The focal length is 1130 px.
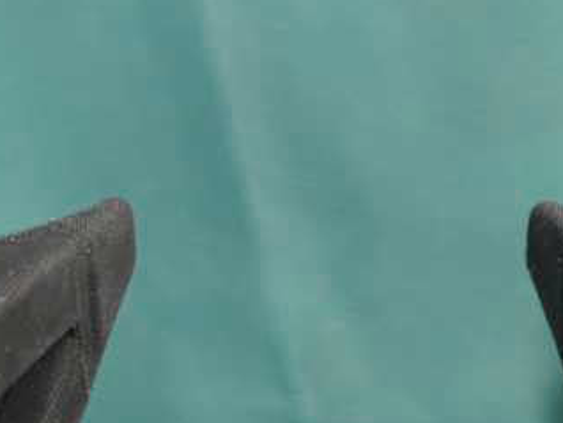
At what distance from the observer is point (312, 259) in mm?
249

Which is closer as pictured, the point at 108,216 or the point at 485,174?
the point at 108,216

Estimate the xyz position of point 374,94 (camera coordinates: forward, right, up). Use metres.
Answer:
(0.258, 0.021, 0.027)

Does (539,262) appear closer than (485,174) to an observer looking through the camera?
Yes

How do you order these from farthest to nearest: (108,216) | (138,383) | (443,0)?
1. (443,0)
2. (138,383)
3. (108,216)

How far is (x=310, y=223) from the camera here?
251mm

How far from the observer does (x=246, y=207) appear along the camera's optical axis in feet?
0.826

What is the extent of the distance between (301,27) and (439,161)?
0.045m

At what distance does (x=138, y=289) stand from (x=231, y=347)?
0.024 metres

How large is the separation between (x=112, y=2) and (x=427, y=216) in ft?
0.292

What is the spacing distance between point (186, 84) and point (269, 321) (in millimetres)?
58

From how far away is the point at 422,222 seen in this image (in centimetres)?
25.1

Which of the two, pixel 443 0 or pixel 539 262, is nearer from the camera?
pixel 539 262

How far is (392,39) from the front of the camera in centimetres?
26.2

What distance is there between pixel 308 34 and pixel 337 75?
1.2cm

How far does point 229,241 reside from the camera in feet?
0.820

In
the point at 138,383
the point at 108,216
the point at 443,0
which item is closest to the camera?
the point at 108,216

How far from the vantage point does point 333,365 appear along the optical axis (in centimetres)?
24.3

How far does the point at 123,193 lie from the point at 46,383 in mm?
114

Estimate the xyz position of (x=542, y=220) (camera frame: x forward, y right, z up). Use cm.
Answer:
(15.6, 3.6, -0.1)

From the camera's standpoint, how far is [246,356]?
243mm

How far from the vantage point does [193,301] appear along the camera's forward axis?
0.808 ft

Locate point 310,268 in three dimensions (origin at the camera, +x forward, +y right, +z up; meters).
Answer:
(0.248, 0.006, -0.012)
